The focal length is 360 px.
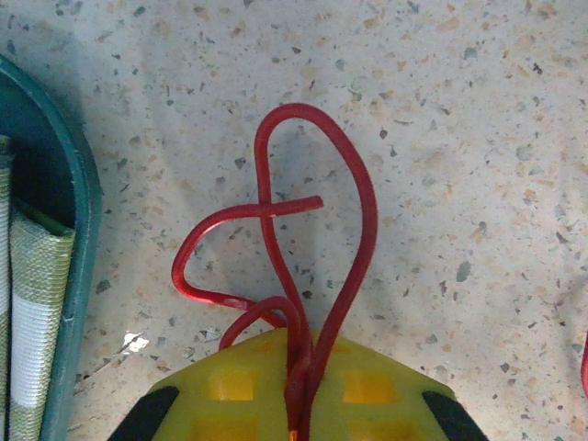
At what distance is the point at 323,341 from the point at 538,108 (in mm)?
78

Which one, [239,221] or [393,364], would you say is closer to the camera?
[393,364]

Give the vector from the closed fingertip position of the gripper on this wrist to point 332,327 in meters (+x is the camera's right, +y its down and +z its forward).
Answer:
(0.006, -0.013, -0.021)

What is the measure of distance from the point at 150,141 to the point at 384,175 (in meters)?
0.060

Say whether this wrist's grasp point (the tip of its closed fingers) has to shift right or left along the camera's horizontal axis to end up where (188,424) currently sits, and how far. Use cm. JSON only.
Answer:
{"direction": "left", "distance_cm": 1.8}

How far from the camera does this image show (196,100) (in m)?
0.089

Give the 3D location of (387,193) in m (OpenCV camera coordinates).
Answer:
(0.024, -0.007, 0.091)

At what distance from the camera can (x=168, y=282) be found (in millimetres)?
94

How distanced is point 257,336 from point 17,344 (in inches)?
2.09

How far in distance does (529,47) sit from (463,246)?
5.2 centimetres

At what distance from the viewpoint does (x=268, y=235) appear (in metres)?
0.090

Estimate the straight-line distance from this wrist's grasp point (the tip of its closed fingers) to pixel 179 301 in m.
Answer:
0.034

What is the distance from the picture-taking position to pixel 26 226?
0.074m

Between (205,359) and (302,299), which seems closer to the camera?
(205,359)

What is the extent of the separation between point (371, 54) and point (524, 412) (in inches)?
4.10

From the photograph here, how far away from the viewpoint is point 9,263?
78mm

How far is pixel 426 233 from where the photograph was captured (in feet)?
0.303

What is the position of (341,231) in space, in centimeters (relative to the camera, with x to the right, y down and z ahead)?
(1.2, 0.3, 9.2)

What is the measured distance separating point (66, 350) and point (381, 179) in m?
0.085

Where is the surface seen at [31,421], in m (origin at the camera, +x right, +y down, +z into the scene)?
(-0.061, 0.047, 0.083)

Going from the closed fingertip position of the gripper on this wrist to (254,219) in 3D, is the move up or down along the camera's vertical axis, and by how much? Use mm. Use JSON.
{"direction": "up", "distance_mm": 34}

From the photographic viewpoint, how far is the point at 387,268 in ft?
0.306

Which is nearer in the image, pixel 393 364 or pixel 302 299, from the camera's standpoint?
pixel 393 364

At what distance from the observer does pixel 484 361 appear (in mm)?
96

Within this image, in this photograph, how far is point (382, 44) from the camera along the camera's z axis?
87 millimetres
